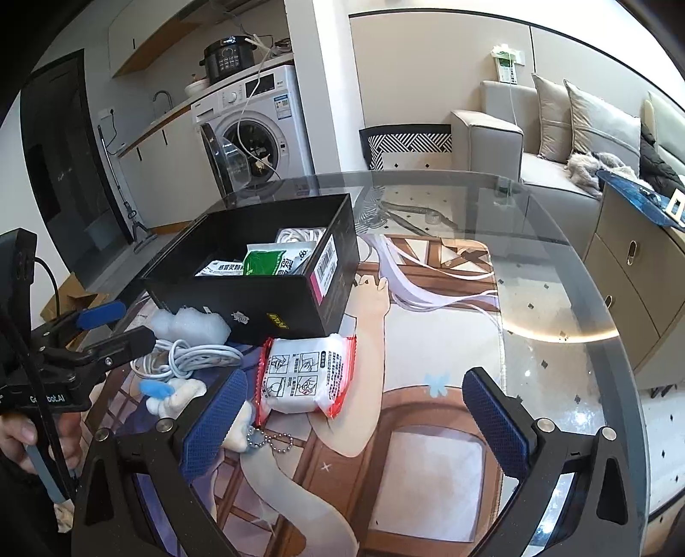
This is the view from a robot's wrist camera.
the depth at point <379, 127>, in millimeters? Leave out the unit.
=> 1311
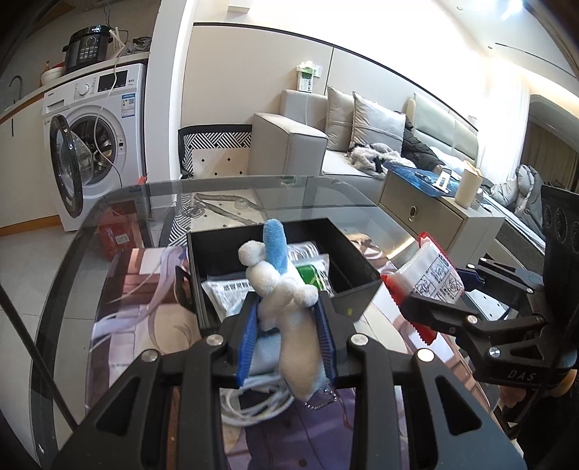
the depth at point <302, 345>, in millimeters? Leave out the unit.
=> 100
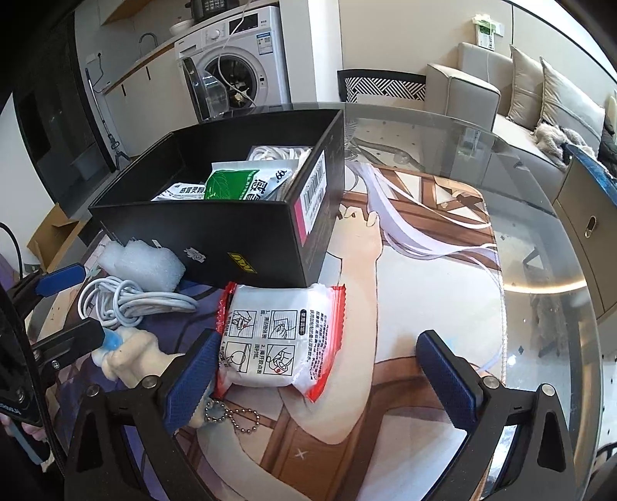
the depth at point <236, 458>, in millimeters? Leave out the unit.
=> 85
